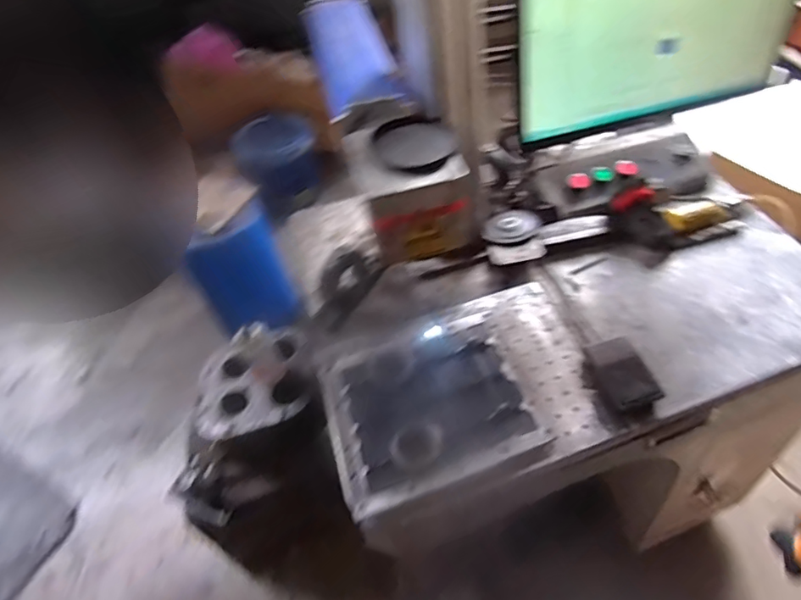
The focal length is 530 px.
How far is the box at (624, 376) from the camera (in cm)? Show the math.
Edge pixels: (596, 343), (642, 412)
Actual size ≈ 11.0 cm
Size in the image = √((642 - 596)² + (412 - 343)²) = 83 px
Depth = focal length × actual size / size in the image = 530 × 11.0 / 83 = 70.2 cm
